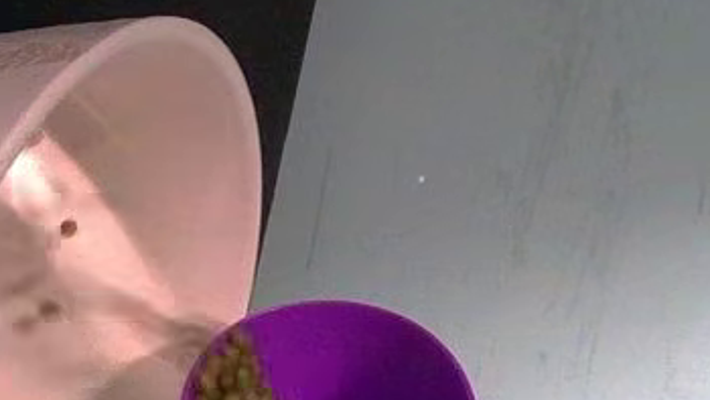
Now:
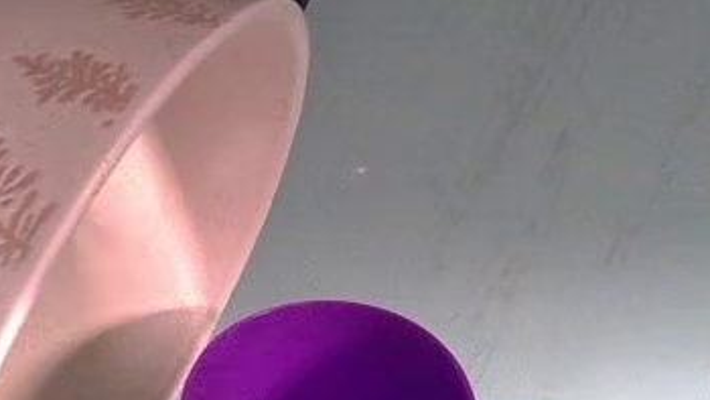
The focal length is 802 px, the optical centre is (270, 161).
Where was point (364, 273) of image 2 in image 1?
[448, 281]
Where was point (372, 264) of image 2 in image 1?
[454, 271]
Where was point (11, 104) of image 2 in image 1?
out of view
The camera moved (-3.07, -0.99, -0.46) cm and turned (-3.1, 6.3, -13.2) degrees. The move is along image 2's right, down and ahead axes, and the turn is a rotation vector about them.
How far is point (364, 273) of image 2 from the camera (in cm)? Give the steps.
Same point in image 1: (448, 281)
Lens distortion: small
With the camera's turn undone = (448, 281) rotated by (3.1, -6.3, 13.2) degrees = (331, 262)
Shift in x = 331 - 364 = -33 px
Pixels from centre = 331 - 270 = 61 px
Depth = (focal length × move right - pixels from centre × move ahead) / shift = (802 × (-3.07) - 61 × (-0.46)) / (-33) = (-2462.14 - (-28.06)) / (-33) = -2434.08 / (-33) = 73.8 cm
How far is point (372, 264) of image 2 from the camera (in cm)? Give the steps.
Same point in image 1: (454, 271)
Lens distortion: small
With the camera's turn undone = (454, 271) rotated by (3.1, -6.3, 13.2) degrees = (339, 254)
Shift in x = 339 - 372 = -33 px
Pixels from centre = 339 - 270 = 69 px
Depth = (focal length × move right - pixels from centre × move ahead) / shift = (802 × (-3.07) - 69 × (-0.46)) / (-33) = (-2462.14 - (-31.74)) / (-33) = -2430.4 / (-33) = 73.6 cm
